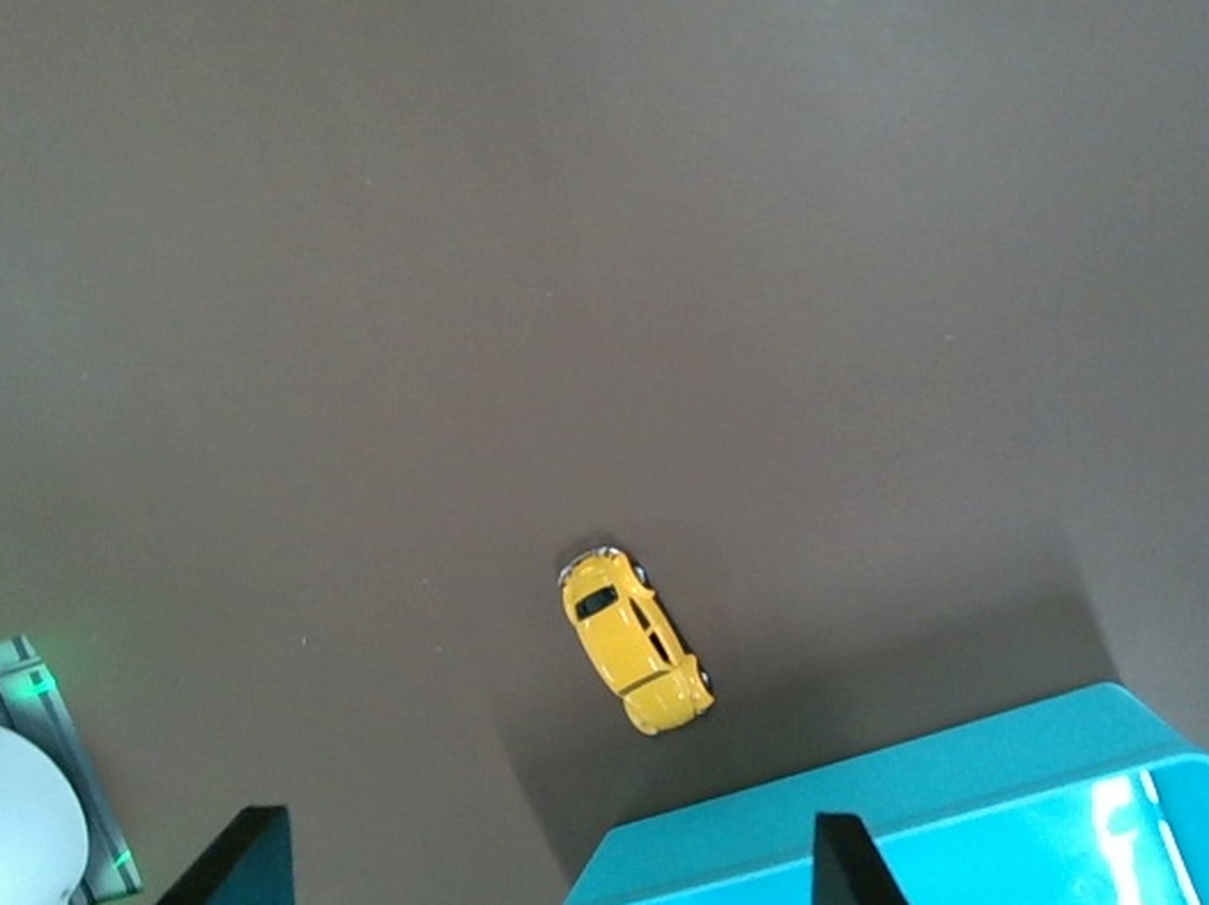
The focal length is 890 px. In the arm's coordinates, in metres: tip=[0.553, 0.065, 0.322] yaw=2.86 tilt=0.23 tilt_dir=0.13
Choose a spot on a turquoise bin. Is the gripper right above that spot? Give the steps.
Turquoise bin: pixel (959, 871)
Going straight down, the gripper lands at: (721, 497)
Error right in the image: about 0.136 m
Error up in the image: about -0.206 m
Image right, in the arm's axes = (cos(yaw), sin(yaw)) = (cos(2.86), sin(2.86)) = (-0.961, 0.278)
Image up, in the arm's axes = (-sin(yaw), cos(yaw)) = (-0.278, -0.961)
Move = error right * image right + error up * image up = 0.136 * (-0.961, 0.278) + (-0.206) * (-0.278, -0.961) = (-0.073, 0.236) m
Target = tip + move = (0.553, 0.065) + (-0.073, 0.236) = (0.480, 0.301) m
Distance to move = sqrt((-0.073)^2 + 0.236^2) = 0.247 m
Lined up (within 0.02 m)? 0.247 >= 0.02, so no
